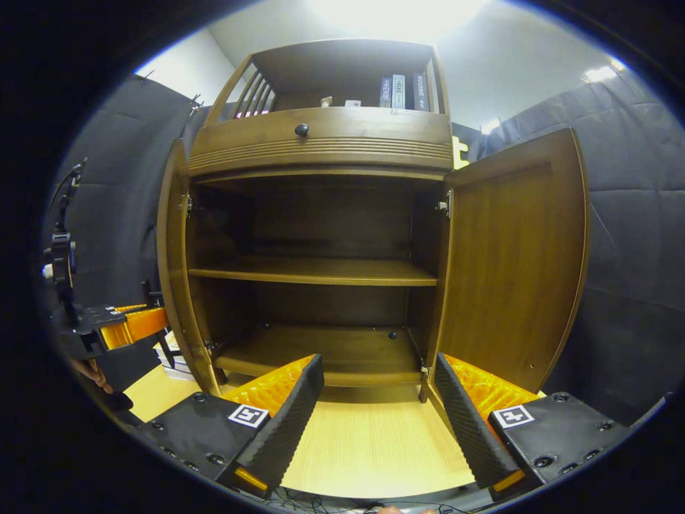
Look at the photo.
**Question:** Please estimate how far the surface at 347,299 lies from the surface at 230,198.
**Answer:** 17.9 inches

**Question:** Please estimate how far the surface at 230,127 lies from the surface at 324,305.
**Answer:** 22.6 inches

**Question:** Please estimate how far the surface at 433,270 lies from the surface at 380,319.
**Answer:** 12.9 inches

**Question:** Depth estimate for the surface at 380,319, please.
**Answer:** 25.5 inches

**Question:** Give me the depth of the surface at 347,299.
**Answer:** 25.6 inches

